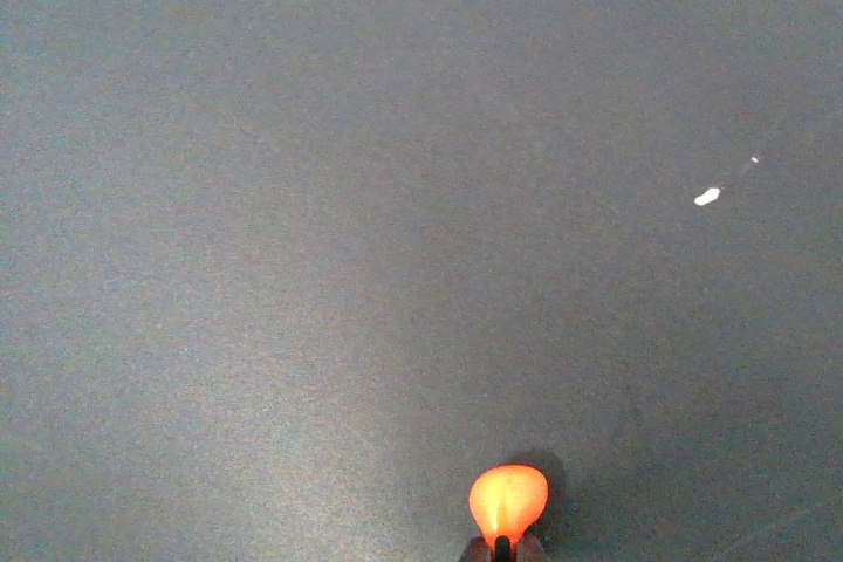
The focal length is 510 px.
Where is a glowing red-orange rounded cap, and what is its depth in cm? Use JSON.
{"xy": [508, 494], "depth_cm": 10.4}
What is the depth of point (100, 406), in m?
0.131
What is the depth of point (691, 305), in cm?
11.5
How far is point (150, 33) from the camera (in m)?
0.150
